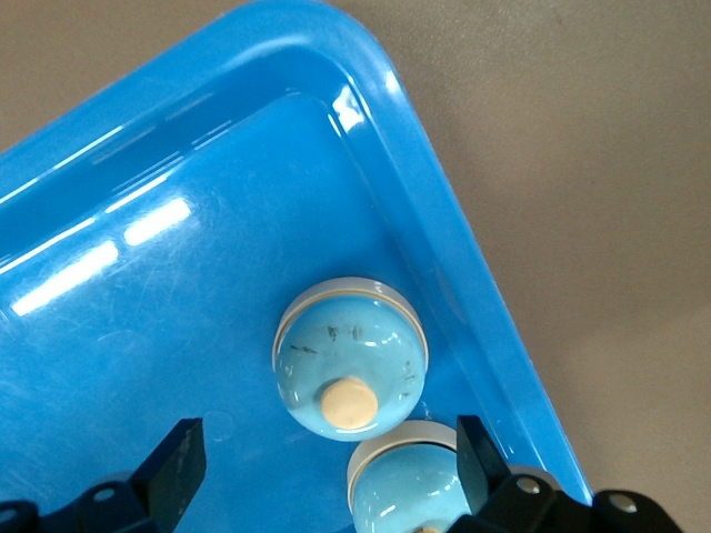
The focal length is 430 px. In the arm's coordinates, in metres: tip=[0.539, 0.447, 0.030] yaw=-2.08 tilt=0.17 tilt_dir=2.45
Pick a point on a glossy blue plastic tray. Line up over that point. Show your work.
Glossy blue plastic tray: at (260, 166)
Where the gripper would land: (329, 424)
Offset right in the image ≈ -0.026 m
Offset up in the image ≈ 0.096 m
Image right, in the arm's axes = (cos(yaw), sin(yaw)) = (cos(-2.08), sin(-2.08)) = (-0.487, -0.873)
Image up, in the arm's axes = (-sin(yaw), cos(yaw)) = (0.873, -0.487)
Move = offset right * image right + offset up * image up = -0.026 * (-0.487, -0.873) + 0.096 * (0.873, -0.487) = (0.096, -0.024) m
Target = tip + move = (0.539, 0.447) + (0.096, -0.024) = (0.635, 0.423) m
Distance to move = sqrt(0.096^2 + (-0.024)^2) = 0.099 m
Lined up before the move (within 0.02 m)? 0.099 >= 0.02, so no
